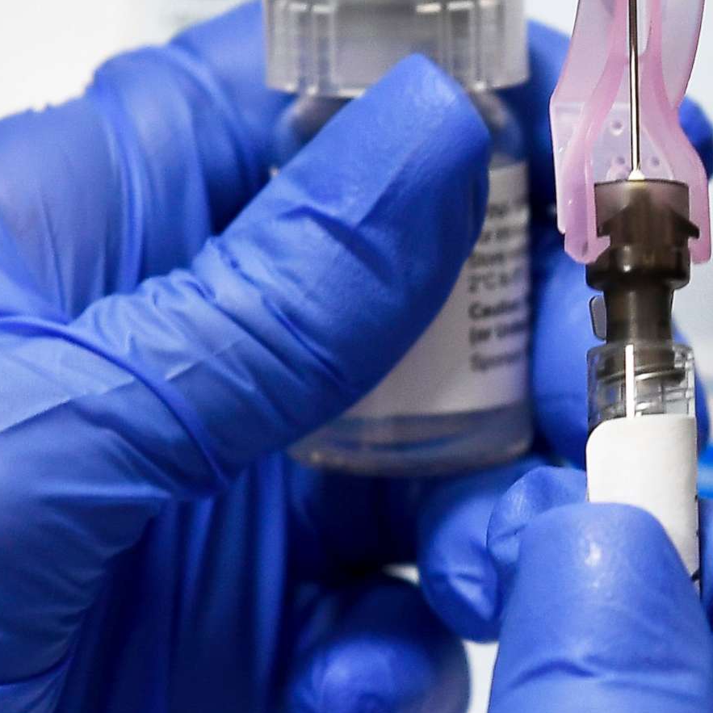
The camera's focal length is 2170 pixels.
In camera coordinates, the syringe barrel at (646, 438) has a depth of 0.165 m.
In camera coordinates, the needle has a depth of 0.172 m.
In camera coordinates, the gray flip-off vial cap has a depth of 0.185 m.
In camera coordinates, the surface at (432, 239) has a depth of 0.183 m.
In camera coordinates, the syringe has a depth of 0.171 m.
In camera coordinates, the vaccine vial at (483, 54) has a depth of 0.189 m.
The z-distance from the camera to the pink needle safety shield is 0.174 m.
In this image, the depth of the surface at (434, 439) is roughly 0.191 m.
